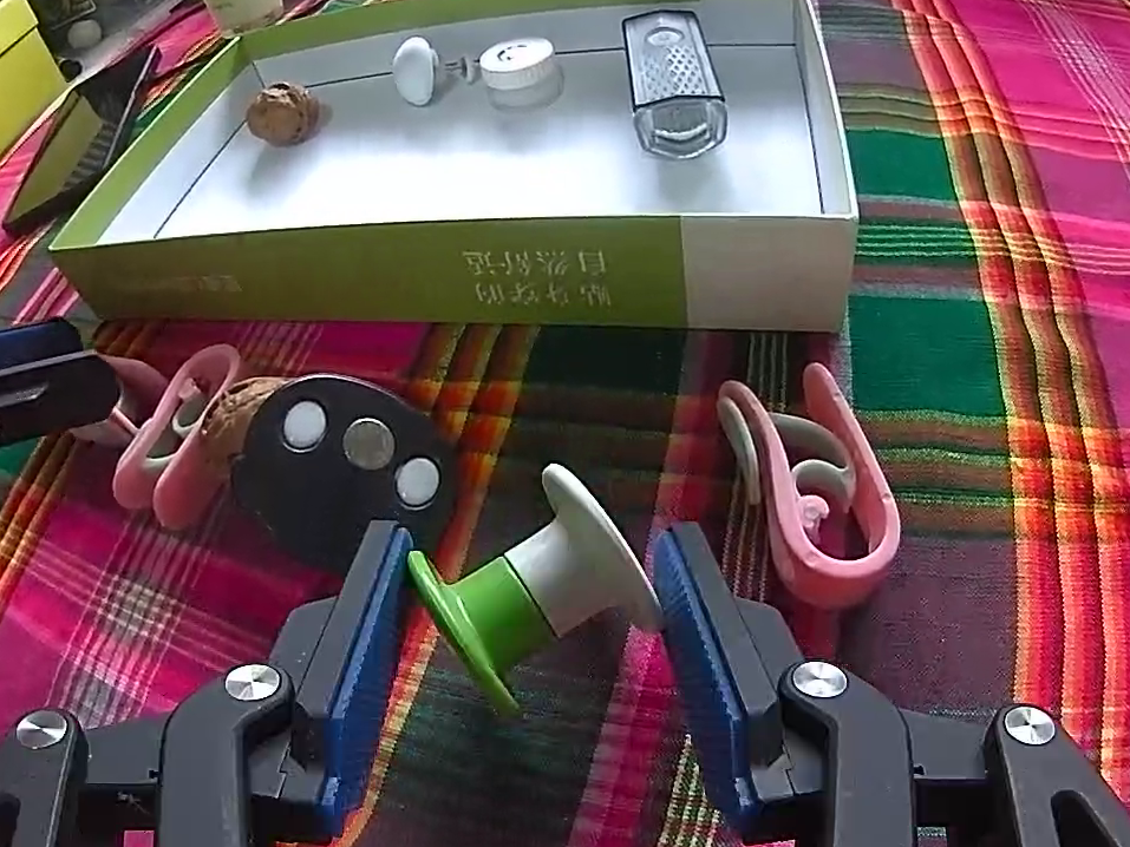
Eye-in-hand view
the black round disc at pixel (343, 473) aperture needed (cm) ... 4
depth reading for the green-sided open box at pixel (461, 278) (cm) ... 17
